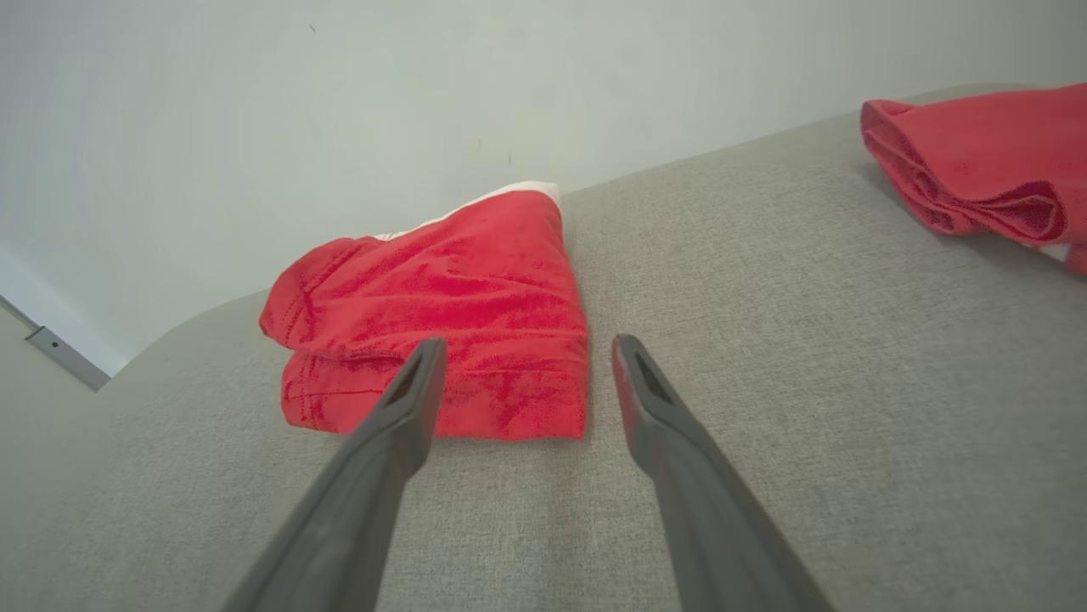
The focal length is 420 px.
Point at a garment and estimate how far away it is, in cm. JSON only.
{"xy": [465, 279], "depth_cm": 21.3}
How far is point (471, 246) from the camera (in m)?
0.233
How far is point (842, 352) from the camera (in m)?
0.170
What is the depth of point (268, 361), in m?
0.331
